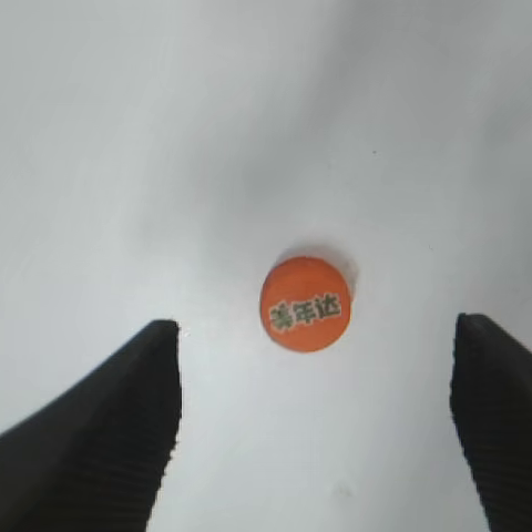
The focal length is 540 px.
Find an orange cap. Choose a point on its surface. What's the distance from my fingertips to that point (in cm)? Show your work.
Where the fingertips would meet: at (321, 359), depth ≈ 12.1 cm
Orange cap: at (305, 304), depth ≈ 15.7 cm
Forward = object depth − fingertip depth = 15.7 − 12.1 = 3.6 cm
Right of the fingertips ≈ -0.5 cm
Down from the fingertips ≈ -0.8 cm
Total distance = √(forward² + right² + down²) = √(3.6² + (-0.5)² + (-0.8)²) = 3.7 cm
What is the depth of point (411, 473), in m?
0.20
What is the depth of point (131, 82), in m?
0.16
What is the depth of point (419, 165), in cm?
16.4
